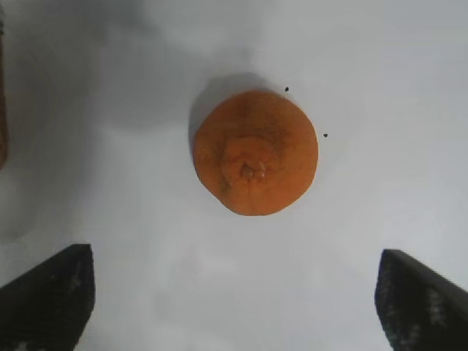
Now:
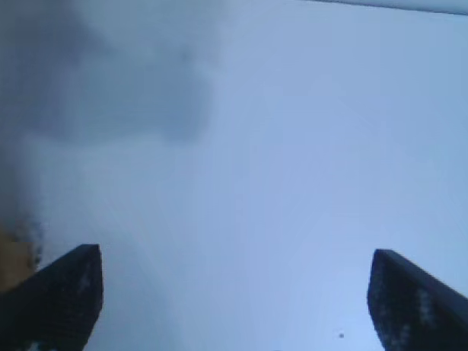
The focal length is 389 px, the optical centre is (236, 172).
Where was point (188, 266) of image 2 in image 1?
[115, 12]
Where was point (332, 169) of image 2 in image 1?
out of view
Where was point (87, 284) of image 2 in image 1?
on the gripper
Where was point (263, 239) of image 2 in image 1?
out of view
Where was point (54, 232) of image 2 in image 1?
out of view
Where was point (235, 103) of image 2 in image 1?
out of view
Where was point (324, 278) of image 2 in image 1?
[254, 13]
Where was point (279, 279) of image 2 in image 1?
[207, 19]
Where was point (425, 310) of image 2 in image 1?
on the gripper
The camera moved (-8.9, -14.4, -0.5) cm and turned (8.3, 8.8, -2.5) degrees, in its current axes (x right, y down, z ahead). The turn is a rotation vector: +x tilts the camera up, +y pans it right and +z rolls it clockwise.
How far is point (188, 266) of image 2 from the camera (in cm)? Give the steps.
In image 1: (115, 12)
Lens distortion: small
With the camera's turn undone = (115, 12) rotated by (-8.3, -8.8, 2.5) degrees = (60, 61)
Parallax in y = 61 − 266 = -205 px
Pixels from centre = 61 − 172 = -111 px
Depth = (focal length × move down − pixels from centre × move ahead) / parallax = (389 × (-14.4) − (-111) × (-0.5)) / (-205) = (-5601.6 − 55.5) / (-205) = -5657.1 / (-205) = 27.6 cm
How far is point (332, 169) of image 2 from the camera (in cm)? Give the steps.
In image 1: out of view, so can't triangulate
Estimated depth ≈ 28.3 cm
